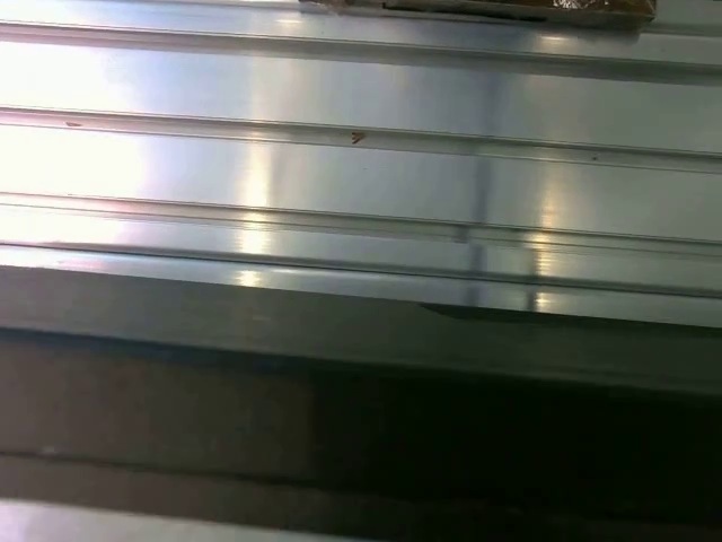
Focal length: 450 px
Could you tell me how far apart the slatted table at pixel (362, 169) and the spot at pixel (49, 107) really are?
I get 15.3 cm.
From the camera, how far is the slatted table at pixel (362, 169)?
Looks like 21.4 cm.
Judging from the image, how far is the spot at pixel (685, 75) from the spot at pixel (633, 31)?
Roughly 3.1 cm in a straight line.
i need the depth for the spot at pixel (644, 287)
Estimated at 20.9 cm.
Tell me if the spot at pixel (49, 107) is nearer to the camera than 9 cm.
Nope.
What's the straight distance from the spot at pixel (137, 66) over to the spot at pixel (644, 287)?
26.0 cm
